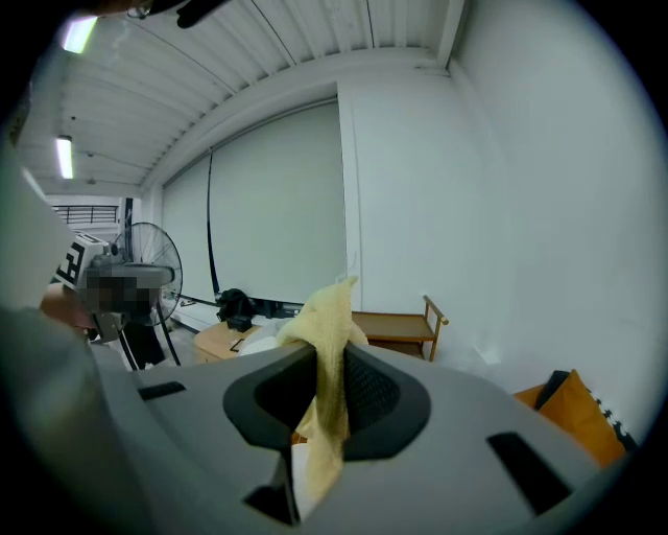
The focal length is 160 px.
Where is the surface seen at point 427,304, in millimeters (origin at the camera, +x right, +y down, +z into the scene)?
(600, 260, 922)

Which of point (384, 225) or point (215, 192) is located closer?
point (384, 225)

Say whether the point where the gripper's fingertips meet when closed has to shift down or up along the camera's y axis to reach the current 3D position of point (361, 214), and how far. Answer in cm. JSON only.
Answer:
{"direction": "up", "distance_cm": 39.2}

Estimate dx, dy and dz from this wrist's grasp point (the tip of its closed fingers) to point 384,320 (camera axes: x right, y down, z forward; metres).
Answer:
(0.321, 0.299, 0.836)

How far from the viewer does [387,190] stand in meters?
0.967

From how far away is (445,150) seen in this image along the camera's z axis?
811 mm

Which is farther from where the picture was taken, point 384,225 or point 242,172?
point 242,172

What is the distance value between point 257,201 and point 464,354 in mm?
2306

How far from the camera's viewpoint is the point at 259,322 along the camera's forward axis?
59.11 inches

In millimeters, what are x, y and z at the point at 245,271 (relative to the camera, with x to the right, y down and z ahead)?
(-982, 72, 1603)

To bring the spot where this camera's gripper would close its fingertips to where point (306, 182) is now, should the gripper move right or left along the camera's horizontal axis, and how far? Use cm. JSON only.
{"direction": "left", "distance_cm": 24.4}

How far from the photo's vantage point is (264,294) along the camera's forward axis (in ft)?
5.148

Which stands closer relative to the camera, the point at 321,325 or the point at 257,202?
the point at 321,325

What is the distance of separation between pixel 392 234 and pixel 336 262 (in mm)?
513

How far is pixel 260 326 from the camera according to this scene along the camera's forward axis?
1302mm

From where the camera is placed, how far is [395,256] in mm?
1007

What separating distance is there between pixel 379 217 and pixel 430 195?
37.4 cm

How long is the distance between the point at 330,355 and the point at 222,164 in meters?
2.417

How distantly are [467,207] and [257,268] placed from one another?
187.3cm

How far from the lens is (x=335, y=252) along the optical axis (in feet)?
4.238

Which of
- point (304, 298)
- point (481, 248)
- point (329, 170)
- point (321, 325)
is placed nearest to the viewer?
point (321, 325)

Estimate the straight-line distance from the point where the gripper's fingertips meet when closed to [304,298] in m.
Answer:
1.384

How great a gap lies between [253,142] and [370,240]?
170.5 cm

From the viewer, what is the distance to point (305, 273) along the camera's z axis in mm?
1395

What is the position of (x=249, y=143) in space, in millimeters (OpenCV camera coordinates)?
(-963, -1371, 1399)

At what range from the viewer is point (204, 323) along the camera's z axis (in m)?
1.730

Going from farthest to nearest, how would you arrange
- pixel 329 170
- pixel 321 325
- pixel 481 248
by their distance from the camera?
pixel 329 170 → pixel 481 248 → pixel 321 325
